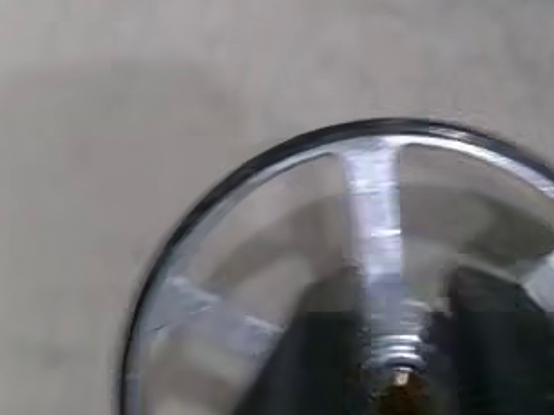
closer to viewer the spot at (31, 296) vs the spoked rotor seen at (390, 205): the spoked rotor seen at (390, 205)
viewer distance to the spot at (382, 327): 0.101 m
the spot at (236, 260) distance to camera: 0.129 m
point-to-point distance the spoked rotor seen at (390, 205)–the spot at (122, 395): 0.049 m
distance camera to the spot at (37, 290): 0.157 m
depth reading for the spot at (129, 135): 0.153 m
more distant of the spot at (122, 395) / the spot at (105, 111): the spot at (105, 111)
